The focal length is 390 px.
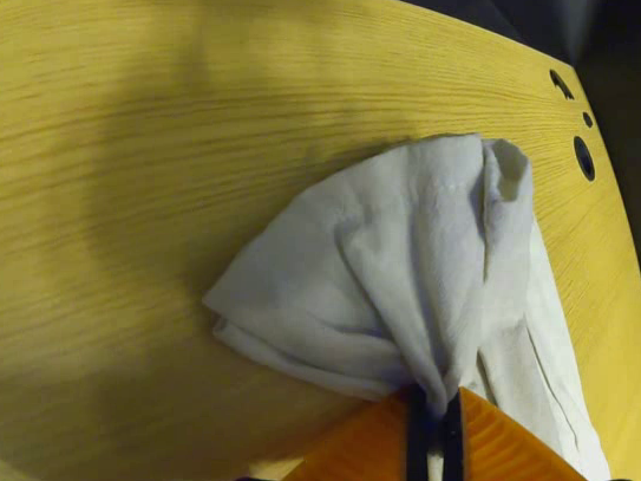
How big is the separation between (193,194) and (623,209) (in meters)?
0.527

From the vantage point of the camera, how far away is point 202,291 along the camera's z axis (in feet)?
0.380

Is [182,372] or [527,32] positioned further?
[527,32]

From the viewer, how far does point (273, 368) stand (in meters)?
0.118

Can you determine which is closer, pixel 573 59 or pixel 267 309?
pixel 267 309

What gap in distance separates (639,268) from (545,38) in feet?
1.311

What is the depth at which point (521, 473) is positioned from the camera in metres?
0.068

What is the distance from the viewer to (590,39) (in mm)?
338

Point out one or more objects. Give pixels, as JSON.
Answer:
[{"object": "wooden table", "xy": [96, 176]}]

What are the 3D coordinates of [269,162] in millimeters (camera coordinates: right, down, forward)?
(-20, -32, 138)

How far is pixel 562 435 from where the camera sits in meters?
0.174

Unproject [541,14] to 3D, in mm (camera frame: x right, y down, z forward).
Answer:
(256, -337, 342)

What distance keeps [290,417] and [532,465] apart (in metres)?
0.079

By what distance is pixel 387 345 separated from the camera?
12.5cm

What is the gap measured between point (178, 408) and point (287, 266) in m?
0.064

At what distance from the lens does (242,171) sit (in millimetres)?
132

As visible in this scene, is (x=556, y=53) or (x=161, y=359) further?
(x=556, y=53)

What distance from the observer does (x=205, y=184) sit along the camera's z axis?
4.85 inches
